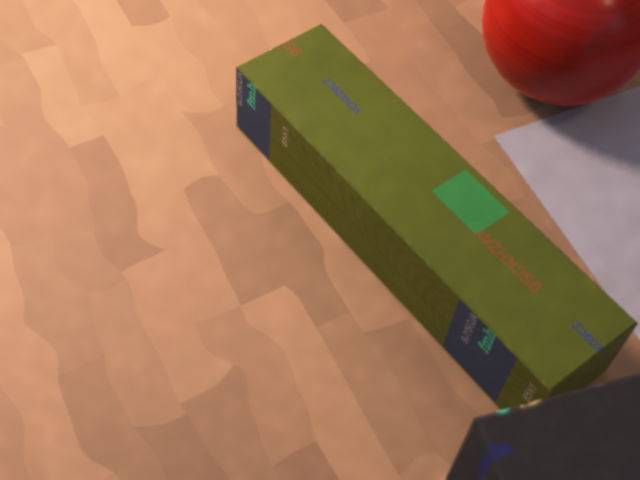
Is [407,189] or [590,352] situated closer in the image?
[590,352]

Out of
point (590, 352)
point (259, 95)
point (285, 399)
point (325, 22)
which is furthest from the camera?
point (325, 22)

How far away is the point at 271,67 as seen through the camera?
1.318 feet

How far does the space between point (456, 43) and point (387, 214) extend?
14.0 cm

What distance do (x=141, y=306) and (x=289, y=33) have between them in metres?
0.16

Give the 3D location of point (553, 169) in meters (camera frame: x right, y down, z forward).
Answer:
(0.101, -0.030, 0.430)

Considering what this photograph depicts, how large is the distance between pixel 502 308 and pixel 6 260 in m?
0.19

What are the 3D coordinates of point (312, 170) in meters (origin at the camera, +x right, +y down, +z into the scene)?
(-0.003, -0.027, 0.392)

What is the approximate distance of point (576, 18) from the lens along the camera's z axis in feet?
1.30

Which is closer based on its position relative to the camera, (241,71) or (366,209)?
(366,209)

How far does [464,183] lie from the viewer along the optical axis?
14.77 inches

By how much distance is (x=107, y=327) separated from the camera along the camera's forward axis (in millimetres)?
374

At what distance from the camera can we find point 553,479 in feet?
0.61

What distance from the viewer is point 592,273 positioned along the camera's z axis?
0.40 metres

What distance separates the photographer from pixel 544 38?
403 millimetres

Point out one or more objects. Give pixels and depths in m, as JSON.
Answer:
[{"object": "box", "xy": [428, 223], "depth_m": 0.364}]

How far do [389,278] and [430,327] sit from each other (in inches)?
0.98

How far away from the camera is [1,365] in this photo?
363mm
